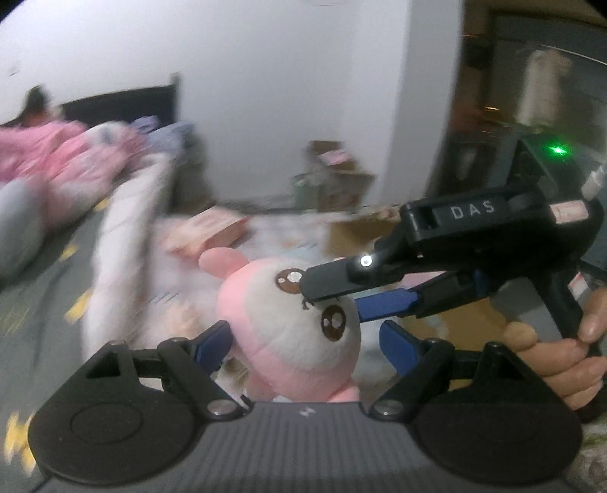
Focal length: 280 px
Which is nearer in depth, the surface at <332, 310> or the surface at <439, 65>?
The surface at <332, 310>.
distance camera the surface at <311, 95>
6.0 feet.
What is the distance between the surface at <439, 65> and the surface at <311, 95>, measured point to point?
3.1 feet.
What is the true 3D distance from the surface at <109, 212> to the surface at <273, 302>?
2.4 feet.
